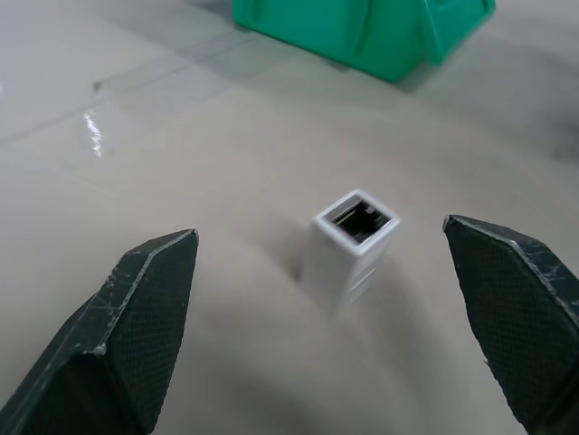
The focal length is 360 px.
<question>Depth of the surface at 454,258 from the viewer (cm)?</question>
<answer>9.4 centimeters or so.</answer>
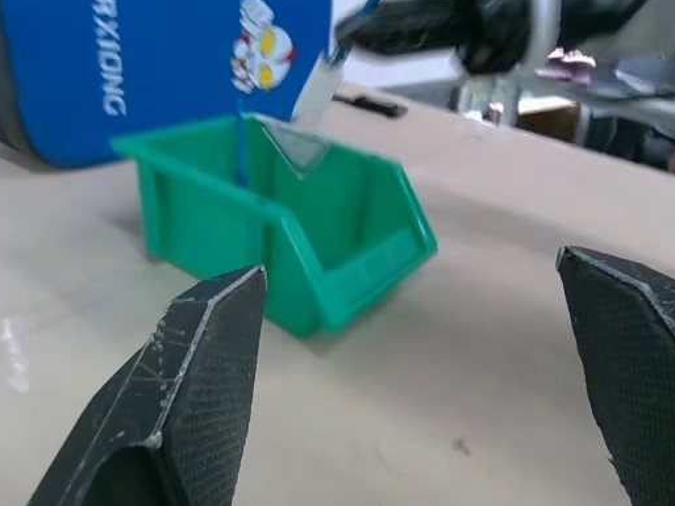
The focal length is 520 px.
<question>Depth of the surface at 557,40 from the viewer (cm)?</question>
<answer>28.6 centimeters or so.</answer>
